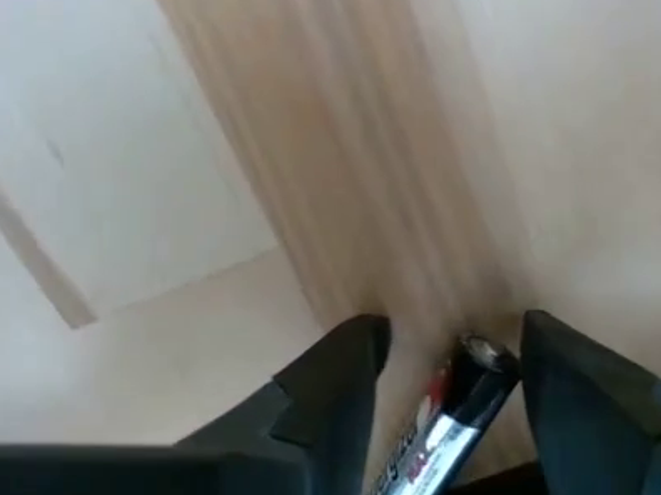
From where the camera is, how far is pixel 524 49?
0.269ft

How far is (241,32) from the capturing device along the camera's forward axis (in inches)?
3.29

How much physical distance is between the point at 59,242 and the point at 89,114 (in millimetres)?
24

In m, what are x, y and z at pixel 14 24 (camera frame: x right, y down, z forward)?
(-0.046, -0.033, 0.085)

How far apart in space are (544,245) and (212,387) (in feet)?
0.23

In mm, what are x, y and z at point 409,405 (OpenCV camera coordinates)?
(17, 33, 111)

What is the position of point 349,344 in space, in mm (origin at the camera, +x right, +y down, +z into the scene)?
(3, 16, 89)

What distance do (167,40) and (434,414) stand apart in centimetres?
7.8

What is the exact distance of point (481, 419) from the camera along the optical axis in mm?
96

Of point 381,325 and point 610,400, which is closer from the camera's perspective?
point 610,400

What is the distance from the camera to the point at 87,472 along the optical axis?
36mm

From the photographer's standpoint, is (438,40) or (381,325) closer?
(438,40)

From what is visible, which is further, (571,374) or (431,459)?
(431,459)

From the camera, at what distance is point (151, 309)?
0.10 meters

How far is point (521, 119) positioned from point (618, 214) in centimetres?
2.6

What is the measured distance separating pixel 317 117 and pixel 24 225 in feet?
0.18

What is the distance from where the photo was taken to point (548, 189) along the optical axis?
3.59 inches

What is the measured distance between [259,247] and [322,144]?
0.88 inches

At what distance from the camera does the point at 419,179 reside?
0.301 feet

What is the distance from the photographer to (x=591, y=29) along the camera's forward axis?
80mm

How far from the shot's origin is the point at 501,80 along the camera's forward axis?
0.08 m
